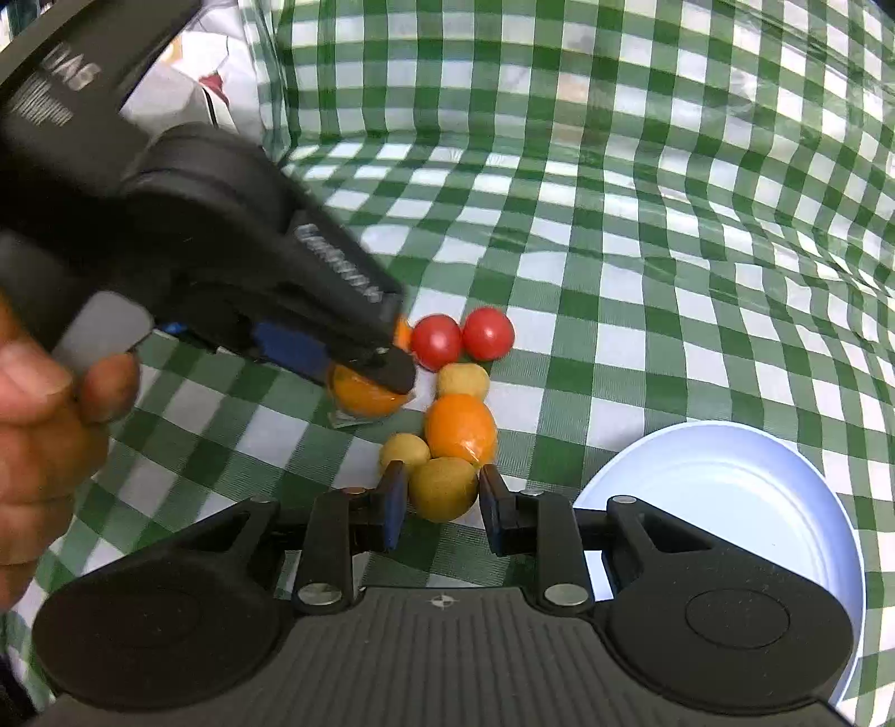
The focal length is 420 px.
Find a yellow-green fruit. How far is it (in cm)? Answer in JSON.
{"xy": [443, 488], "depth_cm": 13.7}
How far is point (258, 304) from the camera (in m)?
0.118
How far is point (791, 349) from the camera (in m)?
0.245
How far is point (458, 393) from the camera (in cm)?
22.2
